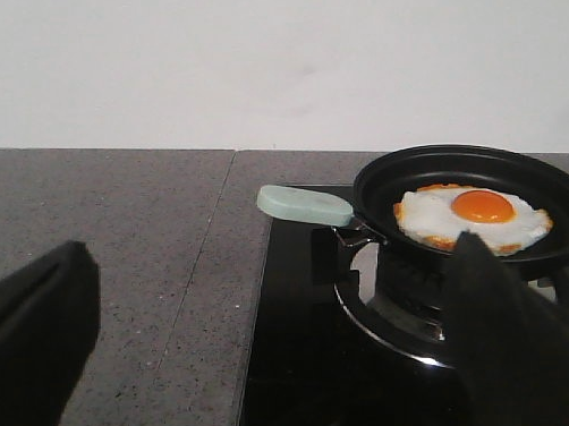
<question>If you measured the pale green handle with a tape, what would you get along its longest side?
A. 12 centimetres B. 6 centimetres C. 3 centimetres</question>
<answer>B. 6 centimetres</answer>
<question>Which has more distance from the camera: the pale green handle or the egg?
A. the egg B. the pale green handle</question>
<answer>A. the egg</answer>
